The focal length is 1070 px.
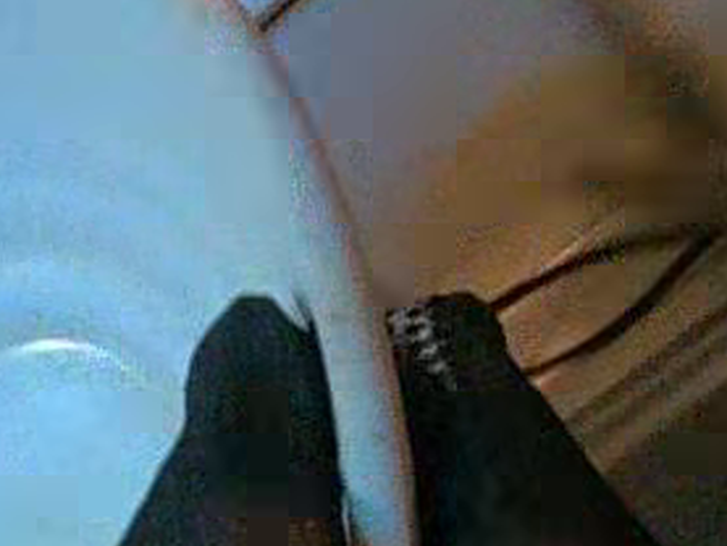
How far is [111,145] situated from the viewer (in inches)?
4.66

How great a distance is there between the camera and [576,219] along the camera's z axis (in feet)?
1.510

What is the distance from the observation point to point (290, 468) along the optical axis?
2.66 inches

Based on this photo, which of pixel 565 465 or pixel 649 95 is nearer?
pixel 565 465

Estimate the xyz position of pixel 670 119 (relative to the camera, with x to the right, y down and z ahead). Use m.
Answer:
(0.127, -0.064, 0.442)

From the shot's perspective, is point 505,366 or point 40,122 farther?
point 40,122

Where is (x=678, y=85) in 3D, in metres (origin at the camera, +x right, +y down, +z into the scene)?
(0.129, -0.078, 0.439)

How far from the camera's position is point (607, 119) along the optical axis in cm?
44.9

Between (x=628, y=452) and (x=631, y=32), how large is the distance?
0.556 ft

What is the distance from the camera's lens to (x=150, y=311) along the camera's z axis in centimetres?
12.4

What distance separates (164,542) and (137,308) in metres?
0.064

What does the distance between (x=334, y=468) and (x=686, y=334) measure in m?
0.360

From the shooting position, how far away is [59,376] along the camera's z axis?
0.444 feet

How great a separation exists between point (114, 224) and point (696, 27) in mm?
374

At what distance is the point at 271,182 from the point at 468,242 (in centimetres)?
39.8

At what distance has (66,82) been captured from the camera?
0.383 ft

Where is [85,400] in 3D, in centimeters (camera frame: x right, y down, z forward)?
(-3.6, 1.6, 13.2)

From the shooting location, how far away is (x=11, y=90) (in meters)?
0.123

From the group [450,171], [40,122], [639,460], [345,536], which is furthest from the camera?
[450,171]

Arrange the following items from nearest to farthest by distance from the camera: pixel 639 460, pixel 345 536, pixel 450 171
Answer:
pixel 345 536 → pixel 639 460 → pixel 450 171

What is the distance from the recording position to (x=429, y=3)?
44.1 centimetres

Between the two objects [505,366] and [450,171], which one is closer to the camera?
[505,366]
